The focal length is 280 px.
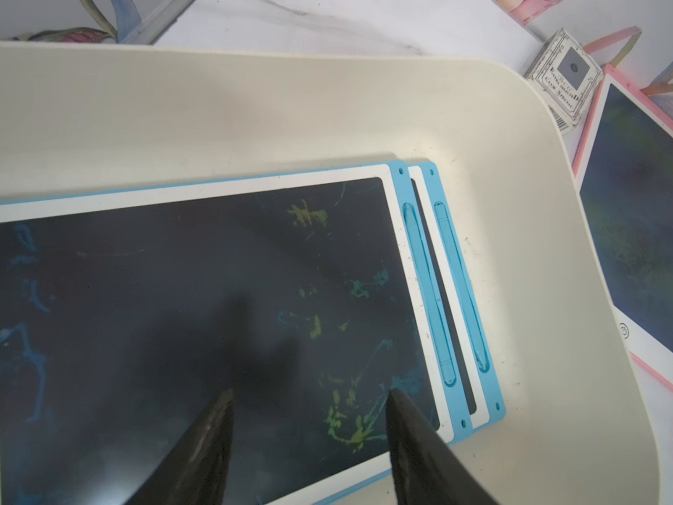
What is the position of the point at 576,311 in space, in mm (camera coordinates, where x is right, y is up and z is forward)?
(144, -33, 185)

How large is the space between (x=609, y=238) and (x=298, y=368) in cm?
32.2

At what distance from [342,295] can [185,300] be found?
9.4 centimetres

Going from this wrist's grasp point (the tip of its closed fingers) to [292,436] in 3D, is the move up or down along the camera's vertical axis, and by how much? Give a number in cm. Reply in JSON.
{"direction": "down", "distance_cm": 5.1}

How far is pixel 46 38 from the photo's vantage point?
171 mm

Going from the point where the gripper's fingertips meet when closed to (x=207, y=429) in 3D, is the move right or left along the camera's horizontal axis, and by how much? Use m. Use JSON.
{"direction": "left", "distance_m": 0.026}

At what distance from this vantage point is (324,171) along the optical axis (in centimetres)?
19.5

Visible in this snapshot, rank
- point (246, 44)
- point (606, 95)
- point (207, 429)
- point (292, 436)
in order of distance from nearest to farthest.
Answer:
point (207, 429), point (292, 436), point (246, 44), point (606, 95)

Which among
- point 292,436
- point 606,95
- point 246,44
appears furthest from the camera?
point 606,95

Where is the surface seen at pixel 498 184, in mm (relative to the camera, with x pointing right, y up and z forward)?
(117, 46, 217)

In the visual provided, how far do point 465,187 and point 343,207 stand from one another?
0.12 m

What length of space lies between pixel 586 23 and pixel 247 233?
42.7 cm

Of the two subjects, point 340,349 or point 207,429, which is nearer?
point 207,429

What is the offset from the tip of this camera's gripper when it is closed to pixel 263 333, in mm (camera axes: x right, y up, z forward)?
(-36, 4, 69)

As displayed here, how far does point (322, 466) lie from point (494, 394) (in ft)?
0.44

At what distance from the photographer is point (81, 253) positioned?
0.14 meters

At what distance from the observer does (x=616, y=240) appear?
0.984 ft

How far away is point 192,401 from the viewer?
5.86 inches

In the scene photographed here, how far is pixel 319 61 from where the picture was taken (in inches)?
5.52

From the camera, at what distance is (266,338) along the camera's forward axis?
0.17 m

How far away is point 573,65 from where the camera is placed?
0.30m

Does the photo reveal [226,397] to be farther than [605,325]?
No

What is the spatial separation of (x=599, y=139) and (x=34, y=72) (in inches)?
17.86

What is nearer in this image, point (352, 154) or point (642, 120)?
point (352, 154)

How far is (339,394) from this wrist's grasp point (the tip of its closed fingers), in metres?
0.09

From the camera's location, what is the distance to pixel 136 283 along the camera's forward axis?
0.476 ft

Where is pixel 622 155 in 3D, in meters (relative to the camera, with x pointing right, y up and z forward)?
(0.303, 0.098, 0.327)
